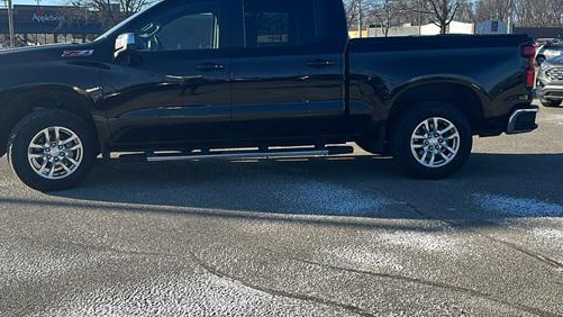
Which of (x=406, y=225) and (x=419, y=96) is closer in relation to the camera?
(x=406, y=225)

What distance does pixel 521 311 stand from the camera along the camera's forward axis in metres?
3.39

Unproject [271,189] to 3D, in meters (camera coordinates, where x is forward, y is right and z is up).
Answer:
(6.14, -0.11, -0.32)

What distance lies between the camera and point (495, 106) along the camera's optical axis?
6.51m

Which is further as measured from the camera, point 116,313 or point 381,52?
point 381,52

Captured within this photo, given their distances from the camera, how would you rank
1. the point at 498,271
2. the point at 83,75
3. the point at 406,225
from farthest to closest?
the point at 83,75
the point at 406,225
the point at 498,271

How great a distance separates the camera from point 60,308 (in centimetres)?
343

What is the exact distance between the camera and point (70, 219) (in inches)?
202

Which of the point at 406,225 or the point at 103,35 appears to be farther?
the point at 103,35

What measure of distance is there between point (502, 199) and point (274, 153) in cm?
229

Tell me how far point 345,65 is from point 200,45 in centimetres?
151

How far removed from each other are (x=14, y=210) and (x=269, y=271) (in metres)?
2.79

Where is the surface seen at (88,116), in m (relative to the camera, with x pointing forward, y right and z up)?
(6.00, -1.98, 0.43)

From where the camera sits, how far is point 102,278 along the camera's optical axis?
152 inches

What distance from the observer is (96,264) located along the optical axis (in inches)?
161

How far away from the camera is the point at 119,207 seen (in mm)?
5502

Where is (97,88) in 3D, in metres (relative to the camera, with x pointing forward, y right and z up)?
(5.86, -1.85, 0.70)

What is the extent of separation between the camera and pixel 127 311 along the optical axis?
3389 mm

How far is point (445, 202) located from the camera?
560 cm

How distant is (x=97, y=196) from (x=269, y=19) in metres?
2.53

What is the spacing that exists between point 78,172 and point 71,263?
2.09 meters

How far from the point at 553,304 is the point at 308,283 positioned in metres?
1.43

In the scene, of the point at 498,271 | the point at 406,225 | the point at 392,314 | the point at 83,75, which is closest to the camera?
the point at 392,314
